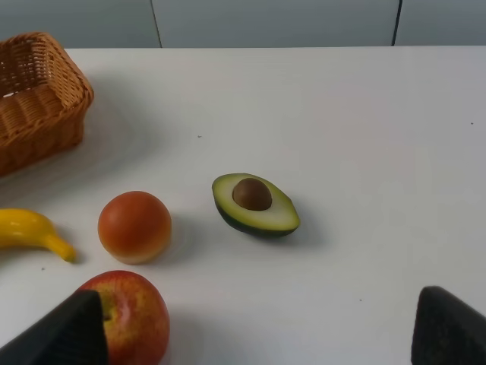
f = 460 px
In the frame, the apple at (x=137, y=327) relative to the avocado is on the left.
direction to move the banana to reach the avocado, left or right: right
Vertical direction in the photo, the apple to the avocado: up.
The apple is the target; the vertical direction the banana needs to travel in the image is down.
